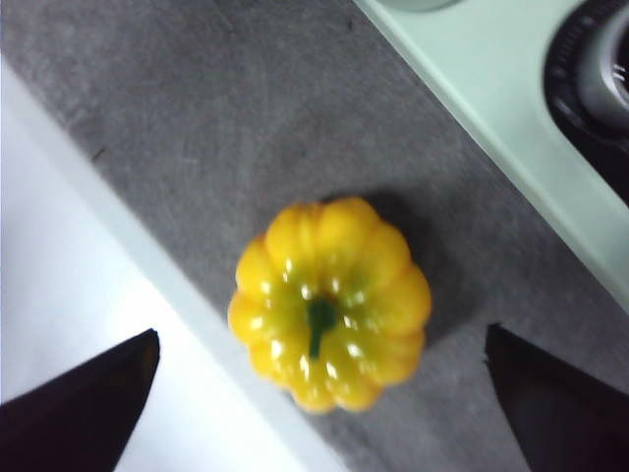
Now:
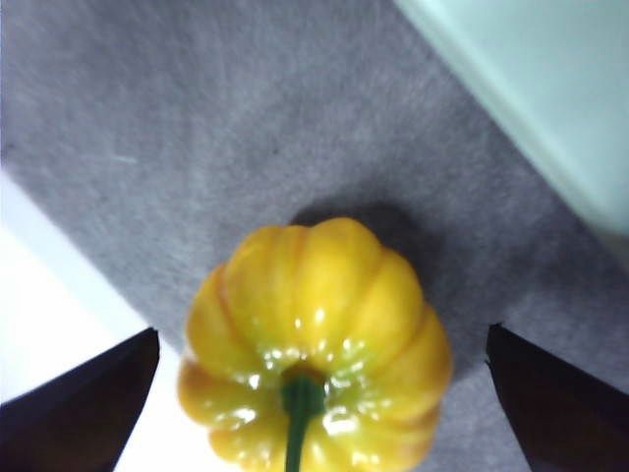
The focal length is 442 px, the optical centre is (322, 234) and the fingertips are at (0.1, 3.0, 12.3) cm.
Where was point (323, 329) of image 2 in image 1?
[336, 269]
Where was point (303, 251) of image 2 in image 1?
[322, 216]
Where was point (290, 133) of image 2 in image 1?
[314, 140]
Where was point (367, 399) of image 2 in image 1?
[366, 317]
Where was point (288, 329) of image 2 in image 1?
[312, 269]
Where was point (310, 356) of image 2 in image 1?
[326, 287]
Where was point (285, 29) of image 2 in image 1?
[312, 64]
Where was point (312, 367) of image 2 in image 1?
[328, 294]
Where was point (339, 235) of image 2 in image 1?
[348, 206]
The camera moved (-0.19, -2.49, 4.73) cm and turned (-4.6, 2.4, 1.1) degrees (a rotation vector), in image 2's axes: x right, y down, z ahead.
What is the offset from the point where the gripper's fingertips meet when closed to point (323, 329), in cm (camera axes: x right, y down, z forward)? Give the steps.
In image 1: (336, 269)
Lens distortion: small
Corrected for the turn = (336, 269) rotated by (4.6, -2.4, -1.1) degrees = (318, 233)
Shift in y = 233 − 329 = -96 px
Pixels from centre = 233 − 234 = -1 px
Depth = (focal length × move down − pixels from centre × move ahead) / shift = (442 × (-2.49) − (-1) × 4.73) / (-96) = (-1100.58 − (-4.73)) / (-96) = -1095.85 / (-96) = 11.4 cm
Right of the camera = (x − centre x) × depth / focal length = (323 − 322) × 11.4 / 442 = 0.0 cm
Down from the camera = (y − centre y) × depth / focal length = (329 − 234) × 11.4 / 442 = 2.5 cm
From the fingertips = (right, down, depth) − fingertips = (0.0, 2.5, 11.4) − (0.1, 3.0, 12.3) = (-0.1, -0.5, -0.9) cm
Between the fingers? yes
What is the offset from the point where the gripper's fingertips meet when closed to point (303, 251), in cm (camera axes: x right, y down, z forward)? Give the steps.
In image 1: (322, 216)
Lens distortion: small
Corrected for the turn = (322, 216) rotated by (4.6, -2.4, -1.1) degrees = (303, 180)
Shift in y = 180 − 251 = -71 px
Pixels from centre = 180 − 234 = -54 px
Depth = (focal length × move down − pixels from centre × move ahead) / shift = (442 × (-2.49) − (-54) × 4.73) / (-71) = (-1100.58 − (-255.42)) / (-71) = -845.16 / (-71) = 11.9 cm
Right of the camera = (x − centre x) × depth / focal length = (303 − 322) × 11.9 / 442 = -0.5 cm
Down from the camera = (y − centre y) × depth / focal length = (251 − 234) × 11.9 / 442 = 0.5 cm
From the fingertips = (right, down, depth) − fingertips = (-0.5, 0.5, 11.9) − (0.1, 3.0, 12.3) = (-0.6, -2.5, -0.4) cm
Between the fingers? no
